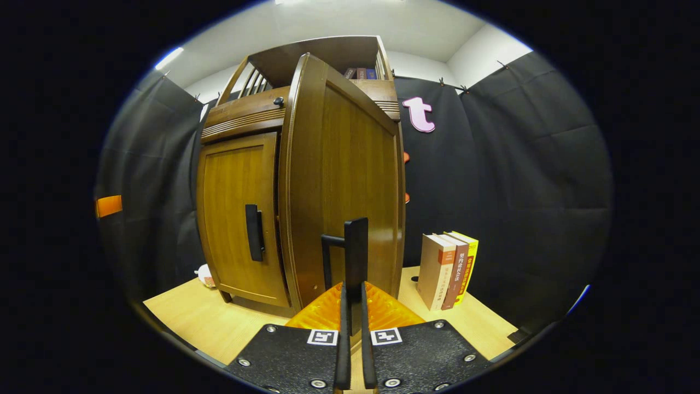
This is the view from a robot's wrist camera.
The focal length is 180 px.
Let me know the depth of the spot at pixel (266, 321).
That's 40.6 centimeters.
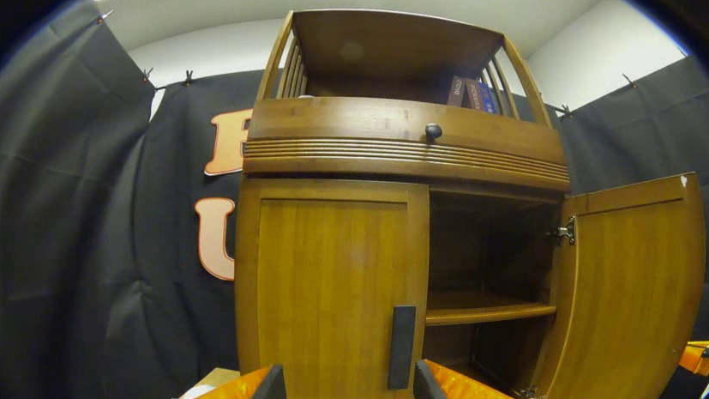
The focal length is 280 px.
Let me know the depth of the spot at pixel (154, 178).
That's 91.7 centimeters.
